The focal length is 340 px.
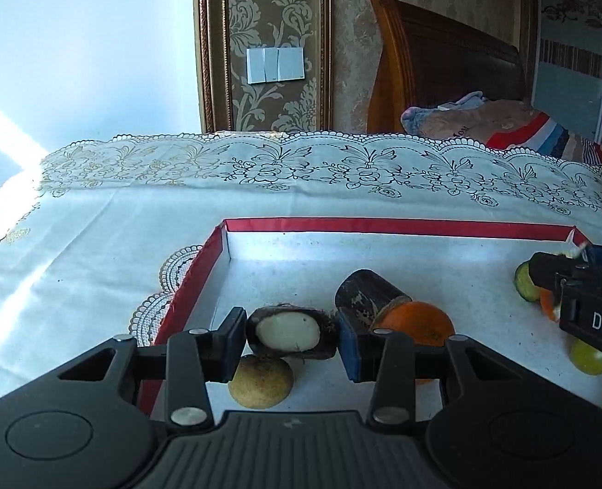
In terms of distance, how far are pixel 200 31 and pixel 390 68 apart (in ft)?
2.142

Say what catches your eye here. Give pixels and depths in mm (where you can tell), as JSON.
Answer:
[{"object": "red-rimmed white tray", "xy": [387, 228], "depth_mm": 252}, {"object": "cucumber slice", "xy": [525, 283]}, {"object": "green grape", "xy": [590, 357]}, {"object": "orange", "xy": [417, 322], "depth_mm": 161}, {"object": "tan round fruit", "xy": [261, 382], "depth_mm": 149}]

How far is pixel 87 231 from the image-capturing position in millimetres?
292

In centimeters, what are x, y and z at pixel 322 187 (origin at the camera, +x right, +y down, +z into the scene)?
(2.4, -6.2, 37.3)

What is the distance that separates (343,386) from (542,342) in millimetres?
140

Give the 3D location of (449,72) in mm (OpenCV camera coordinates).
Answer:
(617, -701, 1201)

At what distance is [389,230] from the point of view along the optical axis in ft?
0.826

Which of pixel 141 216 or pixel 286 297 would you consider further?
pixel 141 216

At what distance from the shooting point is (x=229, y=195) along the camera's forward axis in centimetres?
35.2

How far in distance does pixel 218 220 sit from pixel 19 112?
61.6cm

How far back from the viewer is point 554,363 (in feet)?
0.551

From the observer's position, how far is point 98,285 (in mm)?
230

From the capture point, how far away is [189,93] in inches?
27.54

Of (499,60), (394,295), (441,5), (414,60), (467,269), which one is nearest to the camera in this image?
(394,295)

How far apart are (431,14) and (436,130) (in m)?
0.619

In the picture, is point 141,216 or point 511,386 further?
point 141,216

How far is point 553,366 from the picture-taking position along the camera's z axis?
0.166m

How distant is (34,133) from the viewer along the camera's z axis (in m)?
0.560
